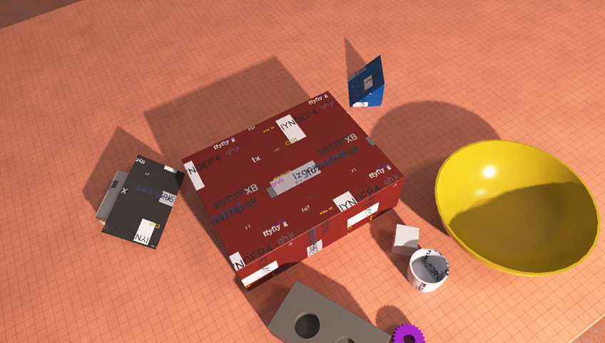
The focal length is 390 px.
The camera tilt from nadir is 34 deg.
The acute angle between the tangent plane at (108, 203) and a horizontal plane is 0 deg.
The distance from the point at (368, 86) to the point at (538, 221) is 33.1cm.
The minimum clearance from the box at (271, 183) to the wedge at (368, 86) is 5.4cm.
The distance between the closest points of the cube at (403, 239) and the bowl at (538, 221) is 3.0cm.
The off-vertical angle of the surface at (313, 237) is 0 deg.
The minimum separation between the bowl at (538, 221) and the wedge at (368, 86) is 17.3cm.
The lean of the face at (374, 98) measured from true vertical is 0 deg.
